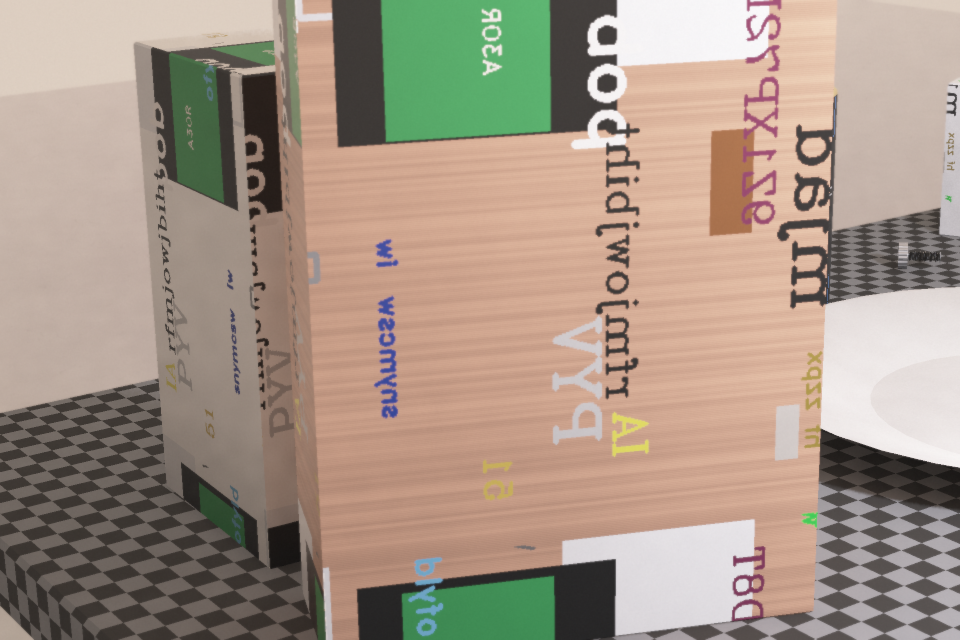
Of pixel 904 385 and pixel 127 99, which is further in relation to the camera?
pixel 127 99

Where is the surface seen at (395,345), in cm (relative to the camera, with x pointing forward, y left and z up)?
(54.5, 2.5, -0.8)

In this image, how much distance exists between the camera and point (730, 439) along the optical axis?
57.9cm

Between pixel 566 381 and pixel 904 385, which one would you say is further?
pixel 904 385

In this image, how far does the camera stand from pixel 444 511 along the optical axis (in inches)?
22.21

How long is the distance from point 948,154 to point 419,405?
581 millimetres

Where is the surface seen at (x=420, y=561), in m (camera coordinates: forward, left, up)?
(0.567, 0.018, -0.075)

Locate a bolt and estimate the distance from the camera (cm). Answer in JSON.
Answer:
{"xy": [913, 256], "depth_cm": 99.0}

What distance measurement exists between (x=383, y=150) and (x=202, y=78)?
11.8 cm

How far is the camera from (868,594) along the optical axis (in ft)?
2.02

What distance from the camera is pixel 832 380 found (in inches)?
31.32

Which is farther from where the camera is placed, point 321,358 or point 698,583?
point 698,583

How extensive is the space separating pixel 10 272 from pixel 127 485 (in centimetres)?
285.5

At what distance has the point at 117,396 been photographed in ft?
2.69

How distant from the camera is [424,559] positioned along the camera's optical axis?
0.57m

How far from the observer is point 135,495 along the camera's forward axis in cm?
71.1

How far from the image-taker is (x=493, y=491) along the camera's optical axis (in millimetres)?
566

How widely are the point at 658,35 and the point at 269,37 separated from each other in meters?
0.19
